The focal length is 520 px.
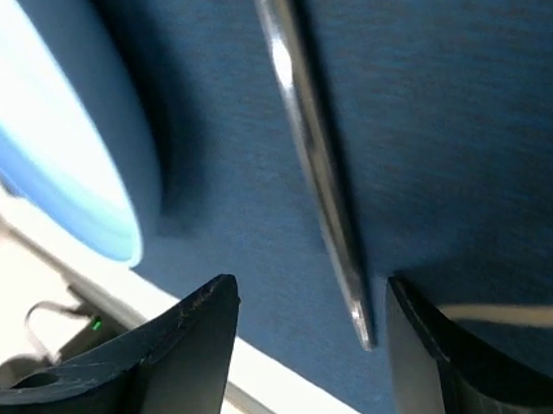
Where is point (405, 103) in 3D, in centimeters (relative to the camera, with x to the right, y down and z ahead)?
(2.5, -2.0, 9.8)

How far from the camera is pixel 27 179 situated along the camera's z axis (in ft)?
0.95

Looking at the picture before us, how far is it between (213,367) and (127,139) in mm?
71

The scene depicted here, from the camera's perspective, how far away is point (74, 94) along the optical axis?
0.14 metres

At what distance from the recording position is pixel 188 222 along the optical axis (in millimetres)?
220

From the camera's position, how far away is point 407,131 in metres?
0.10

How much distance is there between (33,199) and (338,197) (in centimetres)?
21.3

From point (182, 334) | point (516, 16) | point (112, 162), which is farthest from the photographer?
point (112, 162)

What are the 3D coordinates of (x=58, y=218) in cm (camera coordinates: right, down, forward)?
(-11.2, 0.6, 27.9)

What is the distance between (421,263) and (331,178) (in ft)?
0.10

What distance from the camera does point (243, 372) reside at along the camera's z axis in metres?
0.35

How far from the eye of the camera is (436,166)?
10.2 centimetres

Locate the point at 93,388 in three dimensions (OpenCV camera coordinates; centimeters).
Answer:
(-2.4, 2.4, 7.1)

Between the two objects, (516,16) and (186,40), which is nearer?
(516,16)

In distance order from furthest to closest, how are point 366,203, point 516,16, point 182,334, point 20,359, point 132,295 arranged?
1. point 20,359
2. point 132,295
3. point 366,203
4. point 182,334
5. point 516,16

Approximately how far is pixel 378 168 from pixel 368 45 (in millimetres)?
30

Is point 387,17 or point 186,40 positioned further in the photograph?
point 186,40

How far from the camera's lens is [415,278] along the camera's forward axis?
133 mm

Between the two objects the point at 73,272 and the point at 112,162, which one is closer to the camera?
the point at 112,162

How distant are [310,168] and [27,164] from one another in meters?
0.21

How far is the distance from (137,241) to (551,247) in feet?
0.45

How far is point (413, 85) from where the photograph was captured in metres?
0.09

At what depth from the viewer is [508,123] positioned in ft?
0.28
